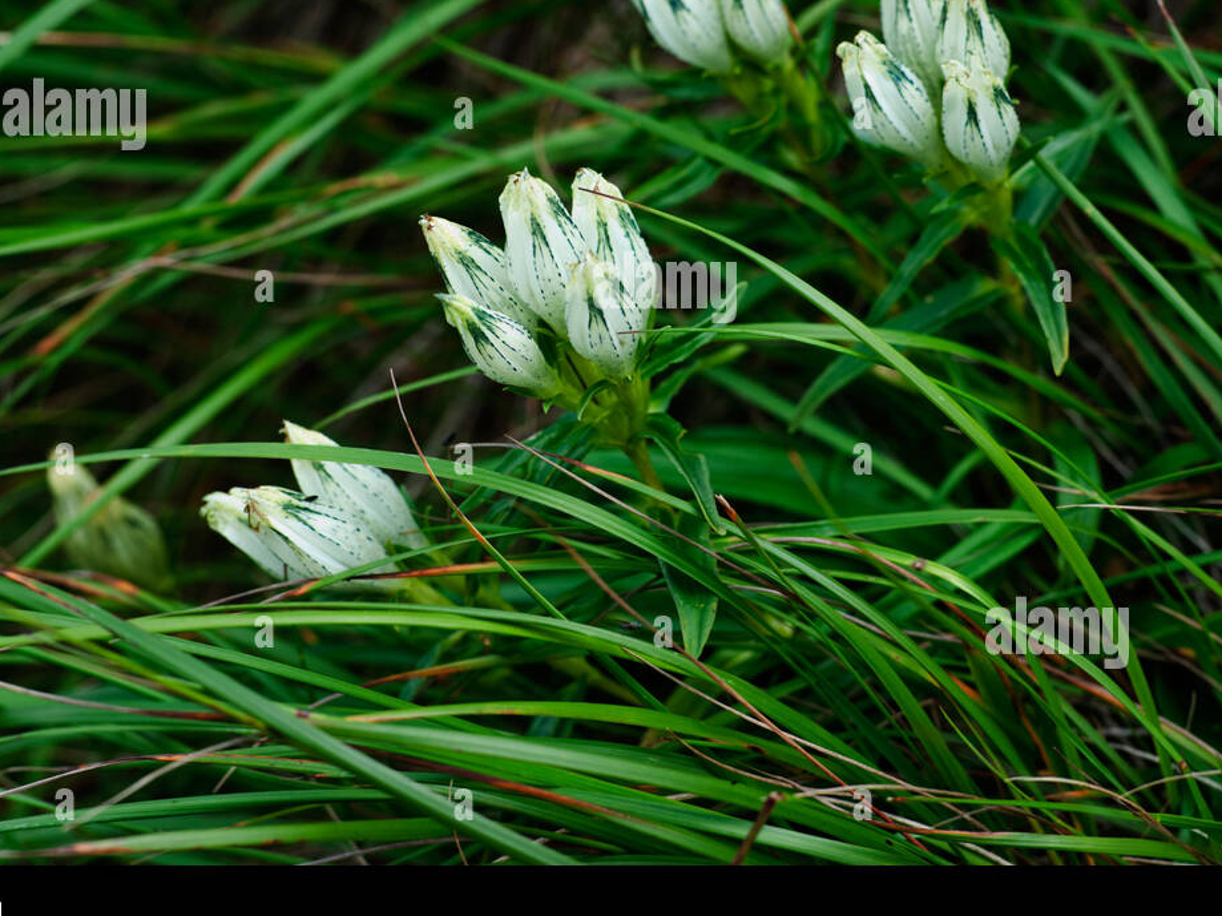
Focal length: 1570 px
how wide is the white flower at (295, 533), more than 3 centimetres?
No.
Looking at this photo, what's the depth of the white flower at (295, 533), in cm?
Estimated at 32.8 centimetres.
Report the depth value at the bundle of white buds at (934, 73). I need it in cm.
Roughly 35.4 centimetres from the viewpoint.
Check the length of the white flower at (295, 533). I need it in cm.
That's around 4.2 centimetres.
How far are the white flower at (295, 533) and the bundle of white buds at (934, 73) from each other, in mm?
I get 173 millimetres.
